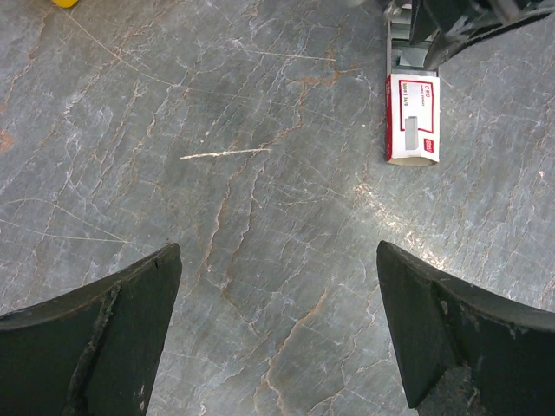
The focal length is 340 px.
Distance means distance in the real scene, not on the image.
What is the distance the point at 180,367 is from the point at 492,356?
23.4cm

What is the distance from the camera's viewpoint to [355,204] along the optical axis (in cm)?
26.3

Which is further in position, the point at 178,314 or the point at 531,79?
the point at 531,79

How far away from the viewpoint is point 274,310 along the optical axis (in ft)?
0.837

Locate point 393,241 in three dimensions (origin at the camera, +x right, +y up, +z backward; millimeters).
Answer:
(85, -25, -263)

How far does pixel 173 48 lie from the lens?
0.266 m

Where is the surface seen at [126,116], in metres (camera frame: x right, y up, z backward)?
(-0.121, 0.071, -0.261)

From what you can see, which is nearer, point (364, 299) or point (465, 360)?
point (465, 360)

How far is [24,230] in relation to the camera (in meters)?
0.252

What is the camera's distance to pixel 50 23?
26.3 centimetres

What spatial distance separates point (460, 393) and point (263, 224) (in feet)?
0.627

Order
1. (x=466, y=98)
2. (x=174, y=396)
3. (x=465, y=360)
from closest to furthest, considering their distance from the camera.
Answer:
1. (x=465, y=360)
2. (x=174, y=396)
3. (x=466, y=98)

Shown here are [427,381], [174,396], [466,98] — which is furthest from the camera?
[466,98]

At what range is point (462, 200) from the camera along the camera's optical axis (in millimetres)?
267

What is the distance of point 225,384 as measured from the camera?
250mm

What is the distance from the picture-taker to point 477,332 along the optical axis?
0.073 metres

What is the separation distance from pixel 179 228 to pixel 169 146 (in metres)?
0.064

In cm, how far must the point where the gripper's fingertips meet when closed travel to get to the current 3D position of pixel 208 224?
12.2

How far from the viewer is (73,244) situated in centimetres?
25.3

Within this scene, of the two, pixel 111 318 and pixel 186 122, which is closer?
pixel 111 318

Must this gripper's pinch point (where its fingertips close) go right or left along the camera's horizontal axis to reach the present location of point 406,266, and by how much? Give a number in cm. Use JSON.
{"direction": "right", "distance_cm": 4.4}

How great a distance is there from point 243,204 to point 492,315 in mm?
205

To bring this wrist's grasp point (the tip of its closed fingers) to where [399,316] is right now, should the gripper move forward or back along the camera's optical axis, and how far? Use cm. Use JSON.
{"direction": "back", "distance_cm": 2.8}

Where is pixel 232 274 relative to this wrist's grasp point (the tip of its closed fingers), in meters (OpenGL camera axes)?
(-0.035, -0.030, -0.107)

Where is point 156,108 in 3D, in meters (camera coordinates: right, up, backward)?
(-0.098, 0.078, -0.262)

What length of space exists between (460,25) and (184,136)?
0.193m

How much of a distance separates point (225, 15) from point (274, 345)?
0.855 ft
